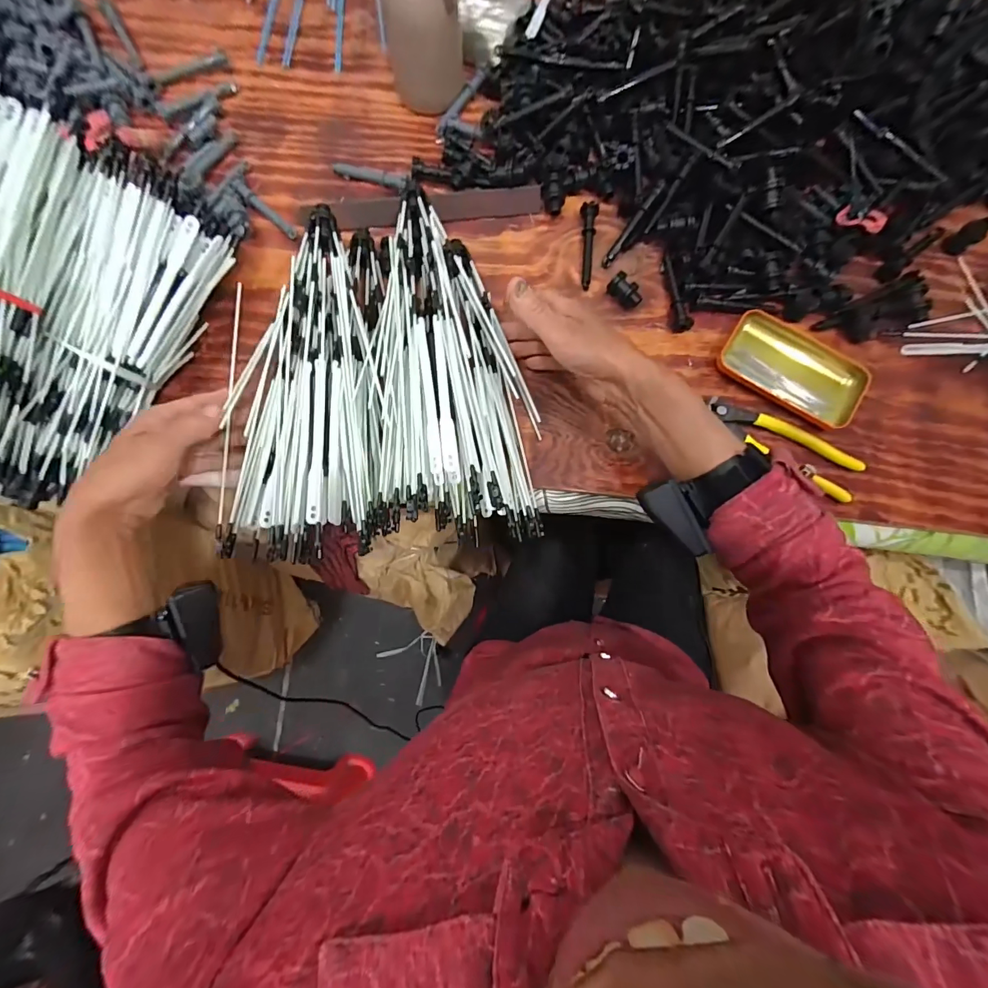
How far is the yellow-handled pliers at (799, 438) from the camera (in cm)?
43.6
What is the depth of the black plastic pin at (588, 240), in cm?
46.9
